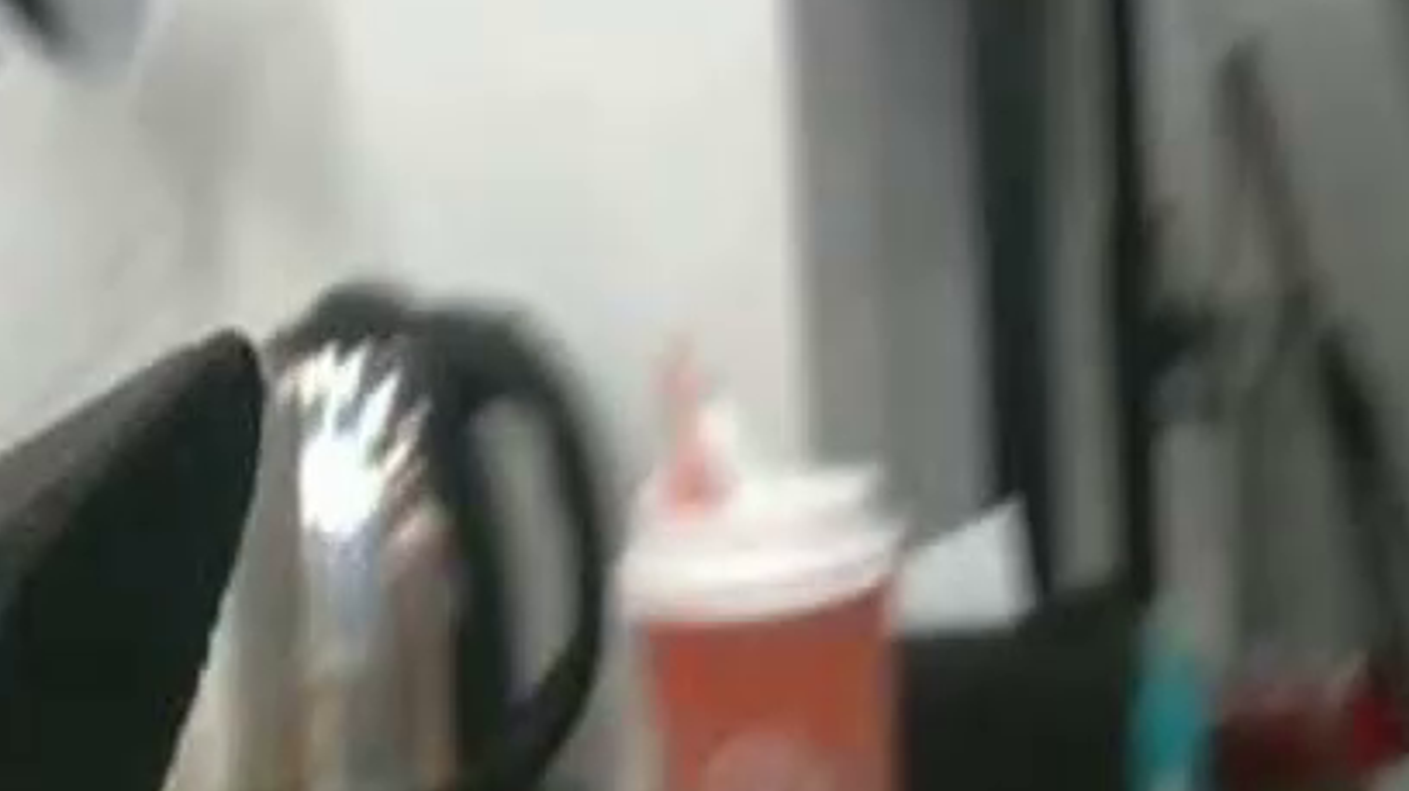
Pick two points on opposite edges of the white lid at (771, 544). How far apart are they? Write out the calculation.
Actual span ≈ 8.0 cm
Edge pixels: (630, 544), (903, 544)
Span in pixels = 903 - 630 = 273 px
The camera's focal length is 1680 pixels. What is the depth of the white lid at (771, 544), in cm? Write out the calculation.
Depth = focal length · actual span / span in pixels = 1680 · 8.0 / 273 = 49.2 cm
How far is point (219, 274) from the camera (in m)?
1.027
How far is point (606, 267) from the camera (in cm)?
94.8
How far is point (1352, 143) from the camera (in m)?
3.032
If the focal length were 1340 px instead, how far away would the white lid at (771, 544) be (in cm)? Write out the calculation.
Depth = focal length · actual span / span in pixels = 1340 · 8.0 / 273 = 39.3 cm
